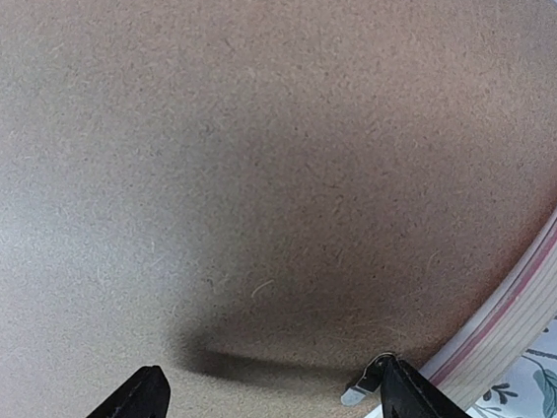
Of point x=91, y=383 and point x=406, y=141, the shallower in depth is point x=406, y=141.
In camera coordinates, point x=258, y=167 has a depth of 3.4 inches.
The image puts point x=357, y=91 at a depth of 3.2 inches.
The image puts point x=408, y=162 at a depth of 3.4 inches.
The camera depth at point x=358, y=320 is 3.7 inches.
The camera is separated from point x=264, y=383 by 4.0 inches.
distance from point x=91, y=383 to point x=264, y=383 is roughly 2.8 inches
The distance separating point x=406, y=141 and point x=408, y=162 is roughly 0.2 inches.
